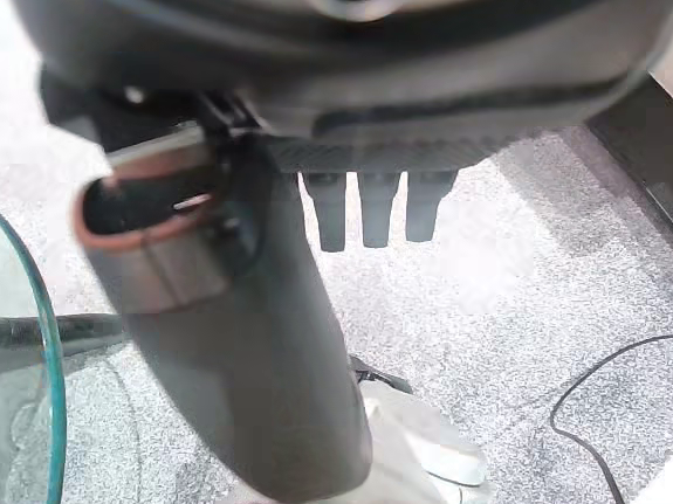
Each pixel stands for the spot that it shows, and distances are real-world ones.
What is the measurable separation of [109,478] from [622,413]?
81.4cm

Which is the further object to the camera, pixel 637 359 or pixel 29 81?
pixel 29 81

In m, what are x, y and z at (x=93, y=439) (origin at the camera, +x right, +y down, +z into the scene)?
(-0.397, 0.306, 0.572)

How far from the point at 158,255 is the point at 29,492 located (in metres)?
0.800

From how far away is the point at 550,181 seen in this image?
61.7 cm

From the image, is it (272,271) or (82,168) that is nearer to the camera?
(272,271)

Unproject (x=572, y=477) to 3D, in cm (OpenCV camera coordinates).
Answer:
(35.9, 34.3, 50.9)

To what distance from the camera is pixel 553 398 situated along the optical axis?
0.535 meters

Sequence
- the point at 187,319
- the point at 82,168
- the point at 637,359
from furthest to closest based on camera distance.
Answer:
the point at 82,168
the point at 637,359
the point at 187,319

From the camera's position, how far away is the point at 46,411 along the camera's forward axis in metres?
0.594

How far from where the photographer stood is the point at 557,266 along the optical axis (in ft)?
1.900

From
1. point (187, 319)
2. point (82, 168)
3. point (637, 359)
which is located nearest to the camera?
point (187, 319)

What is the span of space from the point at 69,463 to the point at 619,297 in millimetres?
936

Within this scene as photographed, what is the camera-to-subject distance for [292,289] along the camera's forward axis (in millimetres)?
69

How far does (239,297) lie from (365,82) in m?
0.041

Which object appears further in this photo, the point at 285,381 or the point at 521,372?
the point at 521,372

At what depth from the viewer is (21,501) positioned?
563mm

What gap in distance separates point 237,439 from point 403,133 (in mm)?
77

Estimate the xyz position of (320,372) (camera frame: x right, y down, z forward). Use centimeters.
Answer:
(-0.4, 2.8, 8.0)

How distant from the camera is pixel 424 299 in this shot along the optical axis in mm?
585

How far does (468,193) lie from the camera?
62.3cm

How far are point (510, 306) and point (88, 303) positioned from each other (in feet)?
2.429

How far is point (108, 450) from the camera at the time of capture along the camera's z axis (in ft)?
1.853
